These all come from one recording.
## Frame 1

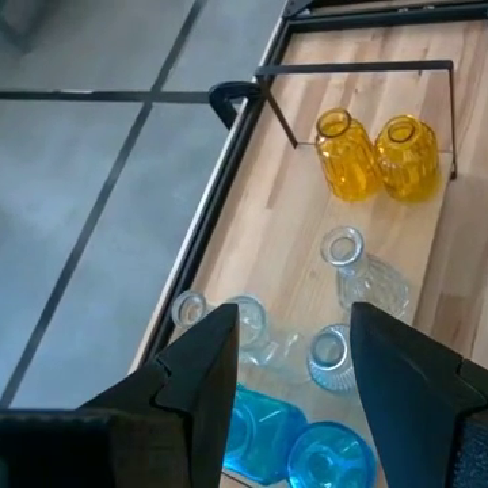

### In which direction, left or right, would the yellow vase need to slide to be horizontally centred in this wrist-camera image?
left

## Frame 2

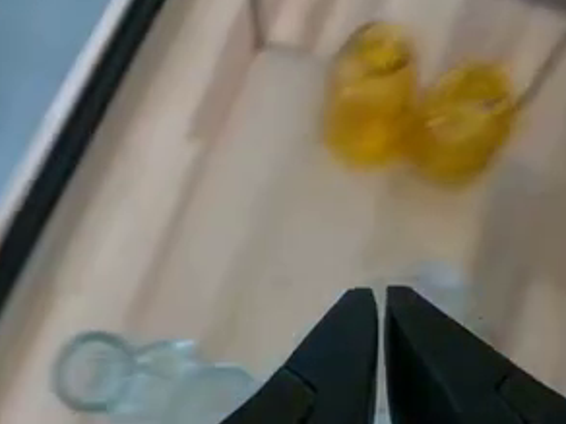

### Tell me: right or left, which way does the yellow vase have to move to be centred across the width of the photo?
left

